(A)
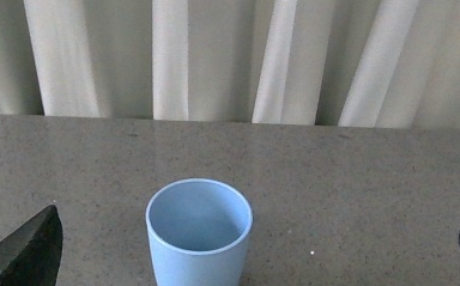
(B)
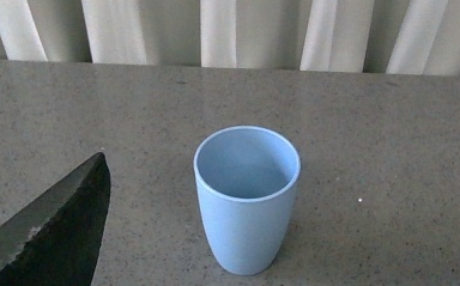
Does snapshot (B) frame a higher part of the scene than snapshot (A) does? no
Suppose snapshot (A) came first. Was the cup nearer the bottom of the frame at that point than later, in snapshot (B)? yes
